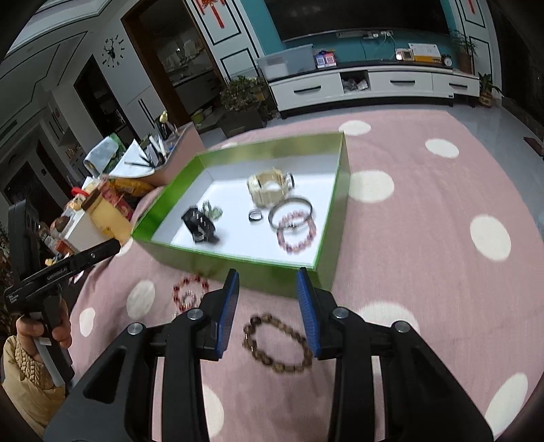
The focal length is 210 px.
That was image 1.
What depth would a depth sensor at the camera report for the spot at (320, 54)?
1.292 m
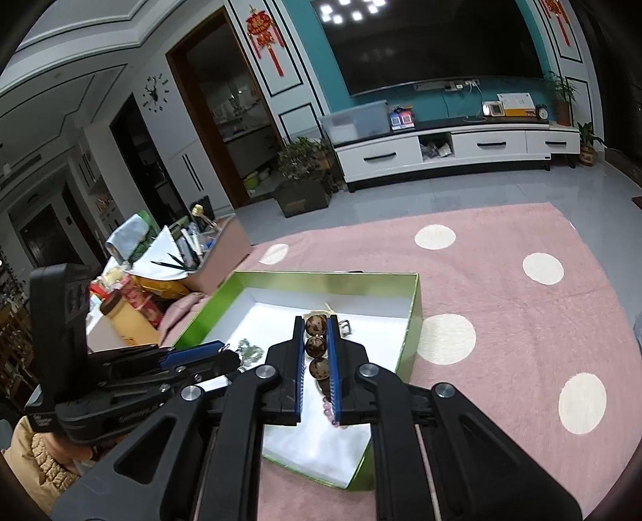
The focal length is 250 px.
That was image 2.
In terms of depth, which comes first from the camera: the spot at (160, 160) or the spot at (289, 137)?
the spot at (289, 137)
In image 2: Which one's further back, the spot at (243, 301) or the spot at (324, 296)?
the spot at (243, 301)
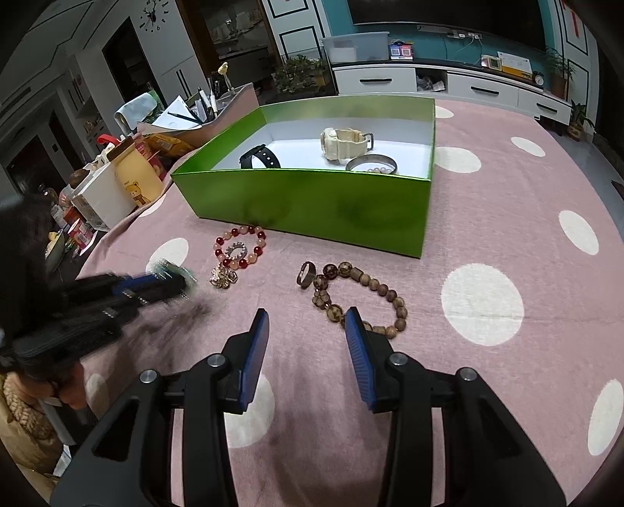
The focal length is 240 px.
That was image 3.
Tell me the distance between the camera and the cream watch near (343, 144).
0.265 m
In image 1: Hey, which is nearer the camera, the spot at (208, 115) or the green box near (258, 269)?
the green box near (258, 269)
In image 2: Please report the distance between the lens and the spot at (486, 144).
1.249 m
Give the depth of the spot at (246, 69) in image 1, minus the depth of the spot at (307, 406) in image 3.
1.541 m
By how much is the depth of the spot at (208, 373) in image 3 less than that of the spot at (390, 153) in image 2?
1.478 m
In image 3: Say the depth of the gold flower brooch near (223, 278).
0.205 m
